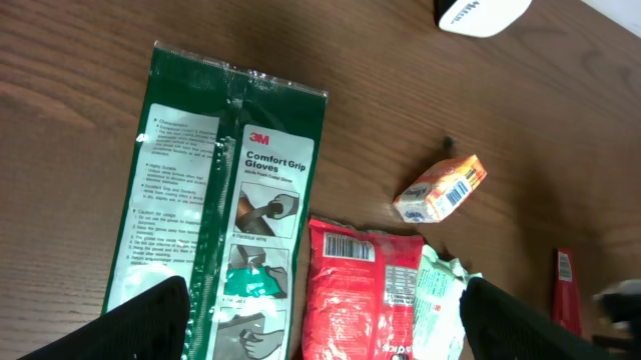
Q: If the gripper slid straight sideways into the green glove pack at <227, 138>, which side of the green glove pack, as the camera sees it, would take the hit, left or right?
A: right
Q: If the red stick packet at <357, 328> is dragged toward the green glove pack, which side of the red stick packet at <357, 328> trails, left or right?
A: right
